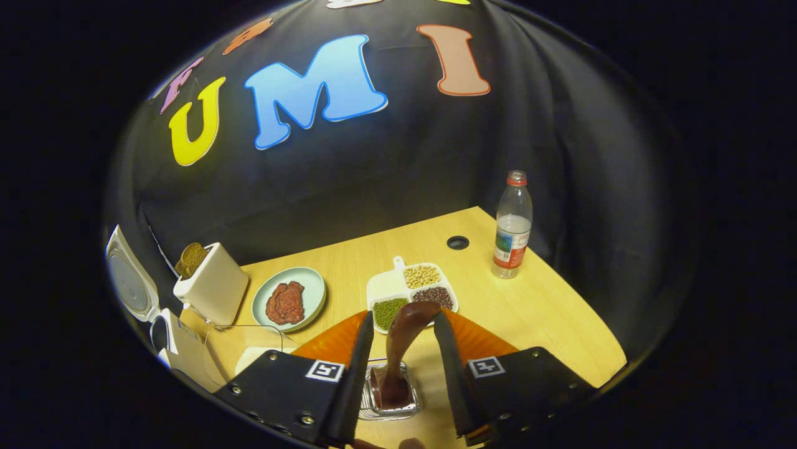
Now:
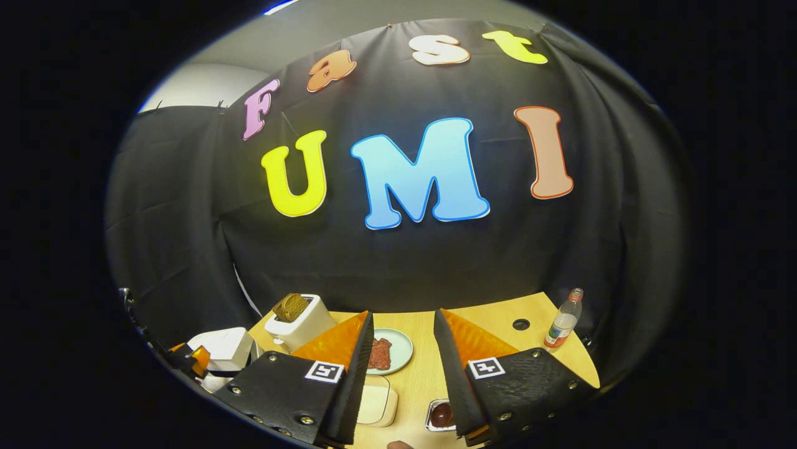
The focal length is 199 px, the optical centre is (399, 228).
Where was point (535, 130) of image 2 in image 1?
[441, 39]
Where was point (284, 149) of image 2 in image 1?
[188, 105]
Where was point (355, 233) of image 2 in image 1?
[246, 162]
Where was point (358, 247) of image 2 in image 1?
[252, 176]
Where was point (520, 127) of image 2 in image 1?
[423, 38]
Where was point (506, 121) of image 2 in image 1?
[407, 34]
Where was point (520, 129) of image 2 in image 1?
[423, 39]
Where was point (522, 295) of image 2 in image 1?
[453, 210]
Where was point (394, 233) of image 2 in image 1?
[285, 148]
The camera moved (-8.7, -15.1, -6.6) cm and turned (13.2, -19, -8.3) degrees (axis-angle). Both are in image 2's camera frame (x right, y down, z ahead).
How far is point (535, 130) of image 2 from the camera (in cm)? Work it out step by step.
Same point in image 1: (441, 39)
Lens distortion: too large to triangulate
Depth ≈ 37.8 cm
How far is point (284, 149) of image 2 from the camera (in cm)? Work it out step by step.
Same point in image 1: (188, 105)
Lens distortion: too large to triangulate
Depth ≈ 55.9 cm
